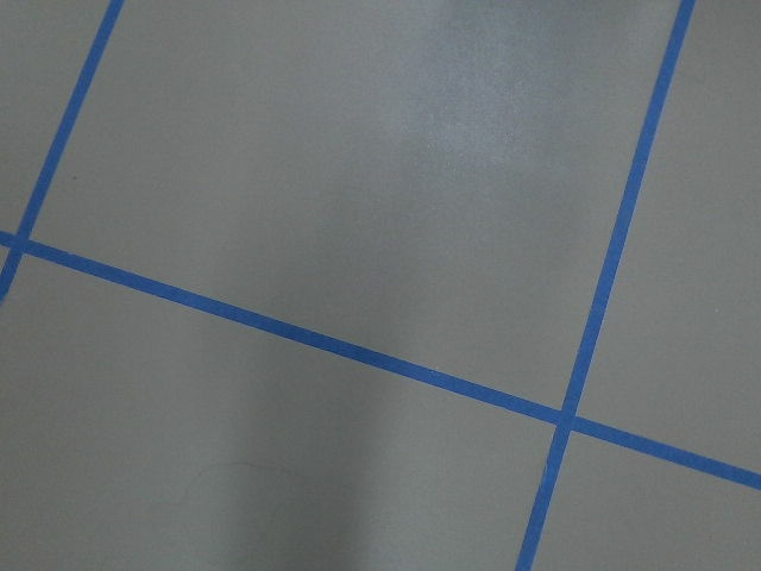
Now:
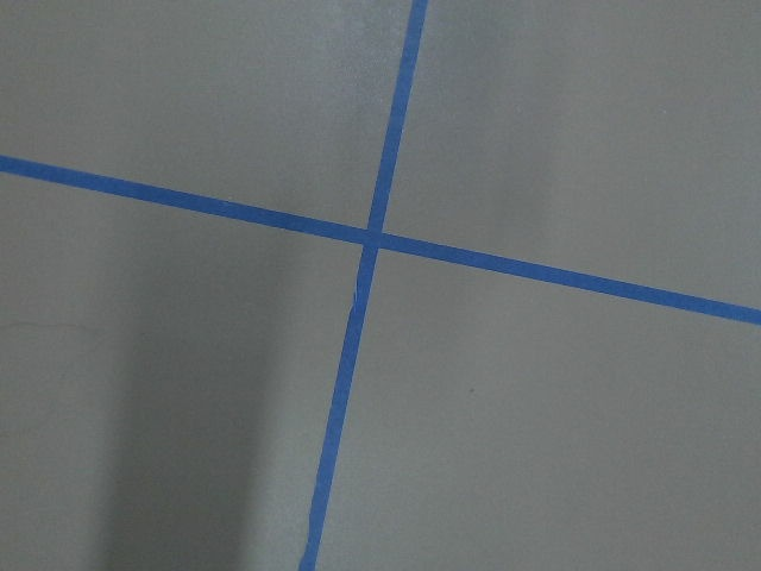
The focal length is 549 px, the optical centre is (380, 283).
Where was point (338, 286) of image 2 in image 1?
[529, 463]
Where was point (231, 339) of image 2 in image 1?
[424, 502]
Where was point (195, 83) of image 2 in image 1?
[416, 260]
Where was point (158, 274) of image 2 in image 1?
[365, 432]
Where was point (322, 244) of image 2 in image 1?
[518, 421]
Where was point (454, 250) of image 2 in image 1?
[645, 441]
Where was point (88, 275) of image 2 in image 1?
[303, 425]
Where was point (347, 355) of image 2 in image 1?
[532, 531]
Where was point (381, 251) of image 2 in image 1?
[573, 433]
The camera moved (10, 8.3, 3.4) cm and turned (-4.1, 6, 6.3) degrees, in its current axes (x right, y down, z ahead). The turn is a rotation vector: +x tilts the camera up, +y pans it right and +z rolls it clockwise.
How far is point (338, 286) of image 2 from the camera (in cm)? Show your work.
In image 1: (529, 463)
Lens distortion: small
Without the rotation = (529, 463) rotated by (4.1, -6, -6.3) degrees = (482, 403)
Shift in x = 482 - 338 = 144 px
Pixels from centre = 482 - 380 = 102 px
Depth = (focal length · move right - pixels from centre · move ahead) / shift = (549 · 10 - 102 · 3.4) / 144 = (5490 - 346.8) / 144 = 5143.2 / 144 = 35.7 cm
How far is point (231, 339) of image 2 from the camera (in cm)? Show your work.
In image 1: (424, 502)
Lens distortion: small
Without the rotation = (424, 502) rotated by (4.1, -6, -6.3) degrees = (387, 454)
Shift in x = 387 - 231 = 156 px
Pixels from centre = 387 - 380 = 7 px
Depth = (focal length · move right - pixels from centre · move ahead) / shift = (549 · 10 - 7 · 3.4) / 156 = (5490 - 23.8) / 156 = 5466.2 / 156 = 35.0 cm
